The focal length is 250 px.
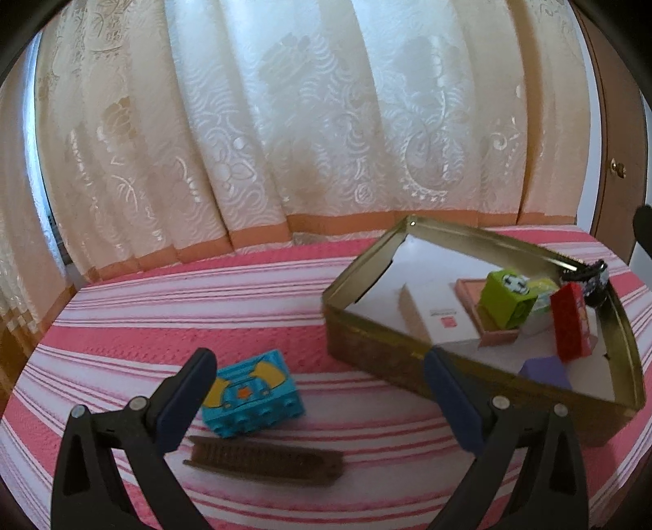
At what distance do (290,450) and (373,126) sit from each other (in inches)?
12.94

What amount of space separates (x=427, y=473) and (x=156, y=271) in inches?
17.37

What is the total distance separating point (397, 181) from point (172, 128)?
317mm

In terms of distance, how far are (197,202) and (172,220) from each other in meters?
0.055

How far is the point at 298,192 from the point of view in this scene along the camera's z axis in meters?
0.337

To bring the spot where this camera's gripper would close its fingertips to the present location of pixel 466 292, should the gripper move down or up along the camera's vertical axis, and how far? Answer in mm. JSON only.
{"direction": "up", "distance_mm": 22}

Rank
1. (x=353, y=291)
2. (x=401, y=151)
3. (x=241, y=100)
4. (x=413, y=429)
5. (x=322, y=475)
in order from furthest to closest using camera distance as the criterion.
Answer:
(x=401, y=151) > (x=241, y=100) > (x=353, y=291) > (x=413, y=429) > (x=322, y=475)

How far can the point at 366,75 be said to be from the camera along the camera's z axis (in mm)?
219

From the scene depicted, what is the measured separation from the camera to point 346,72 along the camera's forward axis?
8.37 inches

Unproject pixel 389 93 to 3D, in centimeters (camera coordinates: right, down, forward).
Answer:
(9.5, -24.8, 25.5)

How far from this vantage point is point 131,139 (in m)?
0.245

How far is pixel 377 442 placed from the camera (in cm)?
12.9

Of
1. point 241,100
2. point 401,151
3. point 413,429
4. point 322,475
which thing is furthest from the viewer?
point 401,151

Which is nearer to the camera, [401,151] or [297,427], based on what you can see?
[297,427]

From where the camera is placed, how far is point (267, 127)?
0.963 ft

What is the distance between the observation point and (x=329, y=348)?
19.1 cm

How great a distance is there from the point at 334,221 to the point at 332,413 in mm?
262

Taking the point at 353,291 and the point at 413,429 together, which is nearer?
the point at 413,429

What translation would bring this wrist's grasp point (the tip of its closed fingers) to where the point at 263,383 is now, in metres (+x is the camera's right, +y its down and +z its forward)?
(-0.034, 0.030, 0.012)

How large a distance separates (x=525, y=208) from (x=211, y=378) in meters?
0.533

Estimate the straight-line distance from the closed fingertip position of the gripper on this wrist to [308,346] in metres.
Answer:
0.079

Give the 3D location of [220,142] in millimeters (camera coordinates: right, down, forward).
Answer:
(-118, -163, 250)

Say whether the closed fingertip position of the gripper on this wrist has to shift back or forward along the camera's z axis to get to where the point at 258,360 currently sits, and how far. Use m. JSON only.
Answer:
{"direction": "forward", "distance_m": 0.027}

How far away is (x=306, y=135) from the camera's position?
281 mm

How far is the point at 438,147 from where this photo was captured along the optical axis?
0.930 ft

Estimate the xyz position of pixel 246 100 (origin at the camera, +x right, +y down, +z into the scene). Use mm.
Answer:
(-97, -239, 260)

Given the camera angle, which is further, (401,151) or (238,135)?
(401,151)
